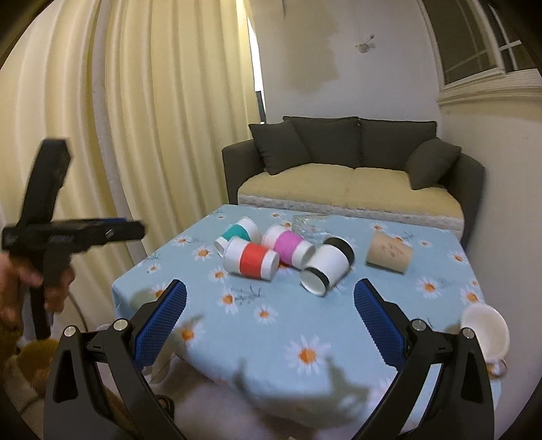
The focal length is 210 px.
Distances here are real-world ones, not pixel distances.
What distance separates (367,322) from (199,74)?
55.20 inches

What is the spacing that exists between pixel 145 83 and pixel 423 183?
1.404 m

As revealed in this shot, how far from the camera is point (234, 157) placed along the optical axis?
1.049m

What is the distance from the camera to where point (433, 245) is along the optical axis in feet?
1.296

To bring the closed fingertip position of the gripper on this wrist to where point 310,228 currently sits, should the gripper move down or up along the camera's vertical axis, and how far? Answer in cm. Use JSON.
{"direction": "up", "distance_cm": 2.8}

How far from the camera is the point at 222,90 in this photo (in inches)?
46.90

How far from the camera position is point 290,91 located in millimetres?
1376

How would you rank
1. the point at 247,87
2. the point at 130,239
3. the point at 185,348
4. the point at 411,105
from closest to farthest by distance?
the point at 130,239 → the point at 185,348 → the point at 411,105 → the point at 247,87

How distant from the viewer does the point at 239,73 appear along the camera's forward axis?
1.311m

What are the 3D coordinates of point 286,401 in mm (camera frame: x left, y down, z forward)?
(-22, 218, 187)

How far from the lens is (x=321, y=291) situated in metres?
0.322

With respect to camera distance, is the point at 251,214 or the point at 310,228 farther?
the point at 251,214

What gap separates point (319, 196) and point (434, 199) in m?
0.543

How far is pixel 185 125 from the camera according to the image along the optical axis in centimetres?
101.2

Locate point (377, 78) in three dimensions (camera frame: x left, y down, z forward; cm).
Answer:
(-75.1, -101.4, 102.3)

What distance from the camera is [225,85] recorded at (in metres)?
1.201

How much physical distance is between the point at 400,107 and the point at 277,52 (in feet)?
3.400

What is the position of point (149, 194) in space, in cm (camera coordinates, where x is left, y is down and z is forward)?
(59.5, -15.1, 90.9)

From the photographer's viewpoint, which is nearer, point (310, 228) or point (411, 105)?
point (310, 228)

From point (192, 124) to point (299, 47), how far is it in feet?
3.385

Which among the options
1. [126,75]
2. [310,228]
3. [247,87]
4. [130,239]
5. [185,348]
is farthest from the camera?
[247,87]

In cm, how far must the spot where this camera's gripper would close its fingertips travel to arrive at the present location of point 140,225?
13.2

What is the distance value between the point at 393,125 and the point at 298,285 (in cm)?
120.9

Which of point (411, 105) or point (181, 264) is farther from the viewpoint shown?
point (411, 105)

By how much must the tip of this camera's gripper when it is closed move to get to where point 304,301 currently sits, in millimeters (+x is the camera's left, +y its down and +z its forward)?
(-59, 91, 200)

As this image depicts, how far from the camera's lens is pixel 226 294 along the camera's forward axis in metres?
0.359

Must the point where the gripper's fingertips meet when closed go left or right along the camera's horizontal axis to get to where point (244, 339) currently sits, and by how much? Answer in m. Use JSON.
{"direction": "left", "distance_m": 0.036}
